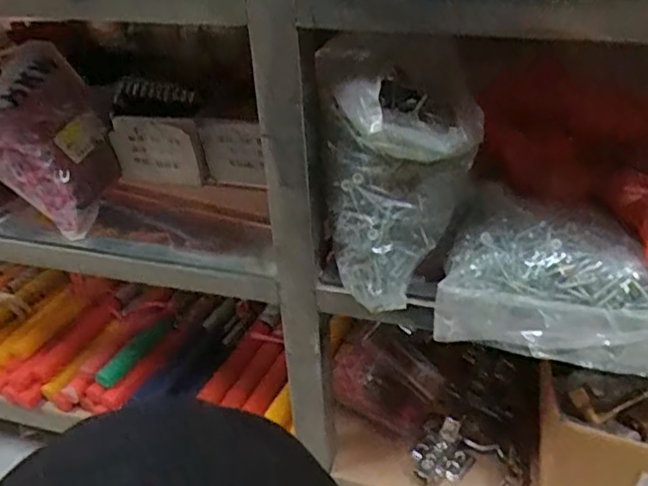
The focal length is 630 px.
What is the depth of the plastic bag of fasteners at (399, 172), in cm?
41.9
